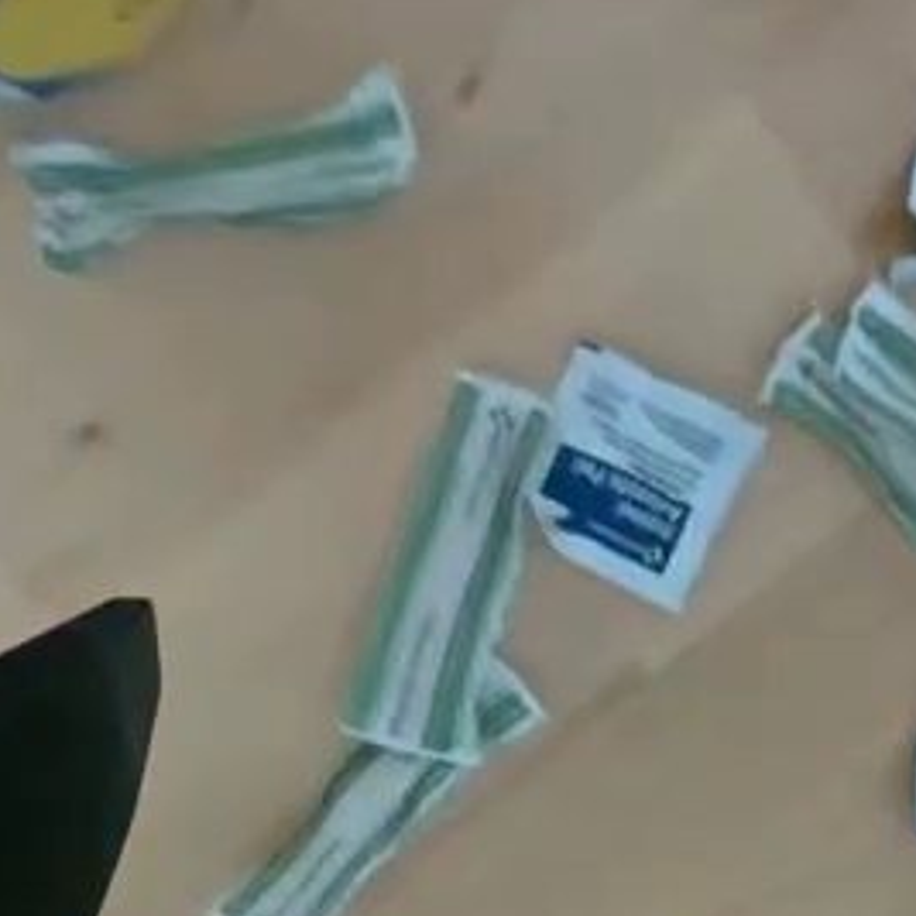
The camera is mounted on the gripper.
With the gripper opened to 2 cm, will the blue-print sachet fit between the fingers? Reply YES or NO.
NO.

If I'm looking through this camera, how far away is the blue-print sachet?
25.1 cm.

